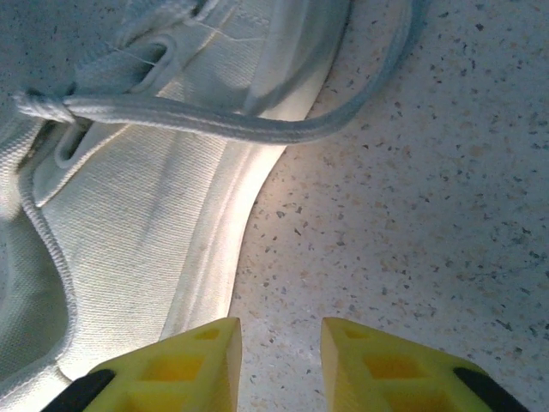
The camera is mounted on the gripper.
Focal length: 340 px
Q1. Getting the knot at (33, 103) to the shoe means moving it which way on screen, right or left?
A1. right

Q2. In screen terms, is the knot up or down from the shoe?
A2. up

